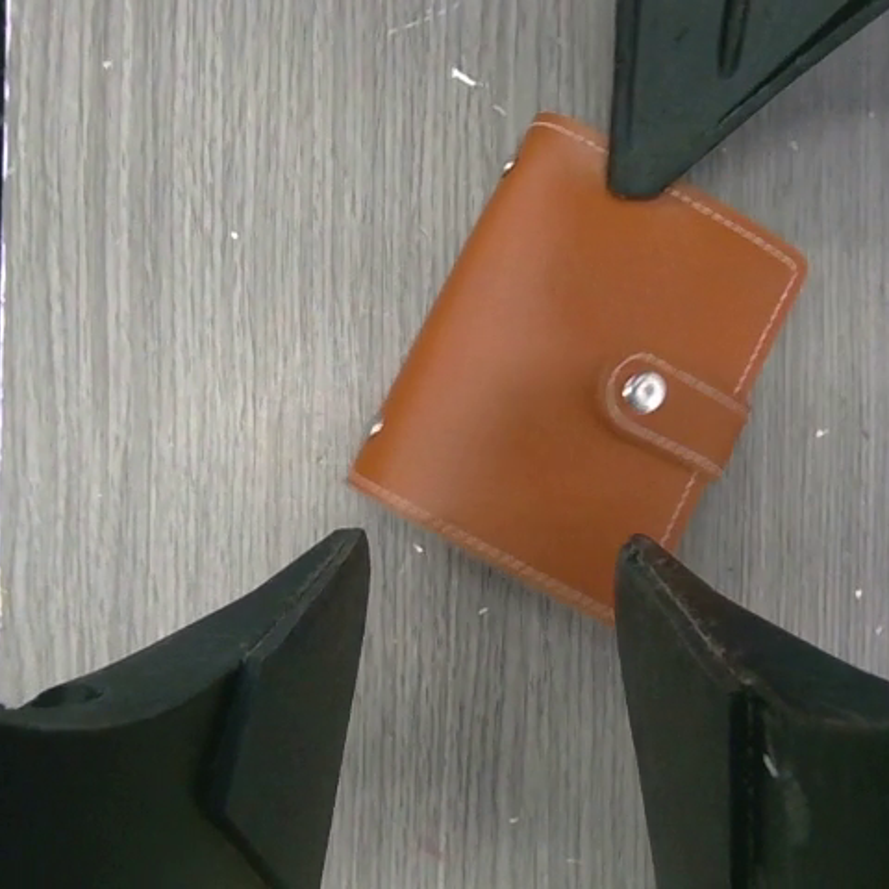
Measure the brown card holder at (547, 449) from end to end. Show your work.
True size ≈ 10.1 cm
Edge pixels: (486, 560), (684, 187)
Size in pixels = √((684 - 486)² + (560 - 187)²) = 422 px
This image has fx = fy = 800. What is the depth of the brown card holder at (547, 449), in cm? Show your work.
Depth = focal length × true size / size in pixels = 800 × 10.1 / 422 = 19.1 cm
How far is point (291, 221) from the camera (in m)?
0.204
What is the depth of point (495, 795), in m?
0.211
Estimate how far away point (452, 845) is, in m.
0.210
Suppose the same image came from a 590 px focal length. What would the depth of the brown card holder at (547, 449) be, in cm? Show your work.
Depth = focal length × true size / size in pixels = 590 × 10.1 / 422 = 14.1 cm
